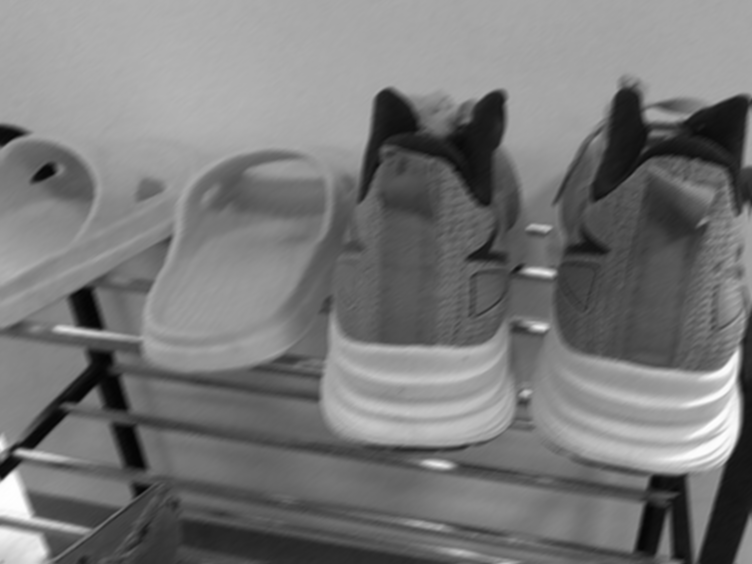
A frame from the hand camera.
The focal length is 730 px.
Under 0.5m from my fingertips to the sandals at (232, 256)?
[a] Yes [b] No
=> [a] Yes
